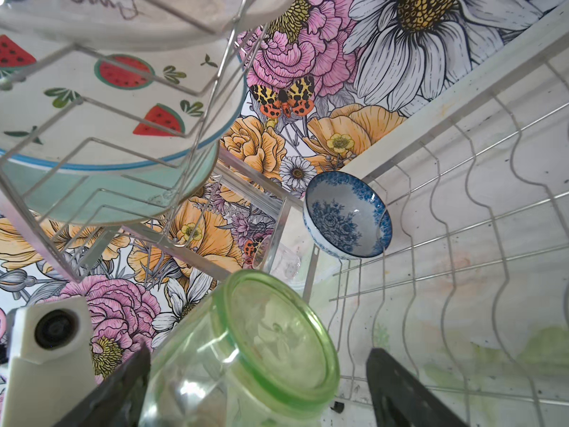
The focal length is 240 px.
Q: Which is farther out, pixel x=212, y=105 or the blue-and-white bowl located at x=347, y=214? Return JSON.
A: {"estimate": "blue-and-white bowl located at x=347, y=214"}
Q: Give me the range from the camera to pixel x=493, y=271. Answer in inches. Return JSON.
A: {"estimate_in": 9.6}
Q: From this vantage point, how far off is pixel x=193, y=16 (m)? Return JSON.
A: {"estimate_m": 0.085}
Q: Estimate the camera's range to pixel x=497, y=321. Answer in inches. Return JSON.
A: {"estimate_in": 8.7}
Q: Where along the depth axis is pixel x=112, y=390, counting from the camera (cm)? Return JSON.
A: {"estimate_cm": 6.3}
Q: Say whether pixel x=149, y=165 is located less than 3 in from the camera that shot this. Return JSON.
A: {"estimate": false}
